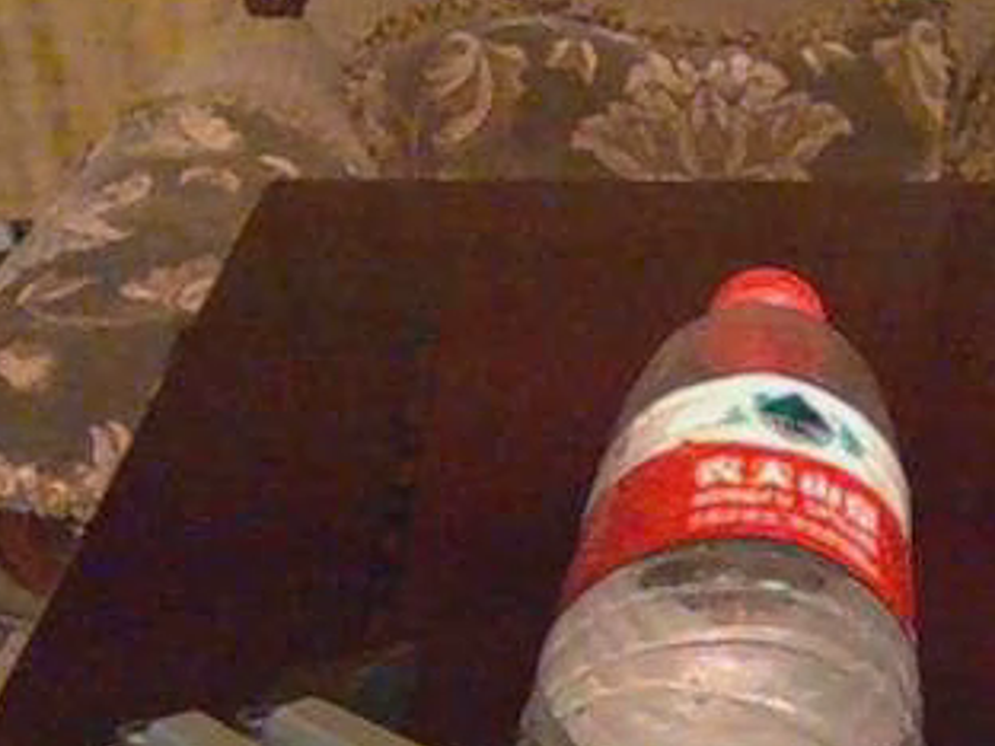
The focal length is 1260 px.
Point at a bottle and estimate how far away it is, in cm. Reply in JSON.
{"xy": [731, 632], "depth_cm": 19.4}
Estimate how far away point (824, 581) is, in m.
0.206
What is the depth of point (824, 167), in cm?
140.6
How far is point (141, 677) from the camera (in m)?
0.272
